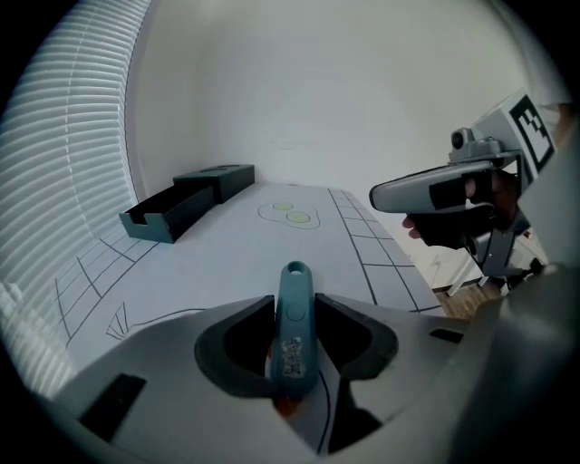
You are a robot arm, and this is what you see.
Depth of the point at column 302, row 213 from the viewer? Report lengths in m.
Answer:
0.277 m.
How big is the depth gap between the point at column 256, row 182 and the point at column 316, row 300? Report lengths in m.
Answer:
0.395 m.
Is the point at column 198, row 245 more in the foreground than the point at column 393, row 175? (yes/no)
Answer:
Yes.
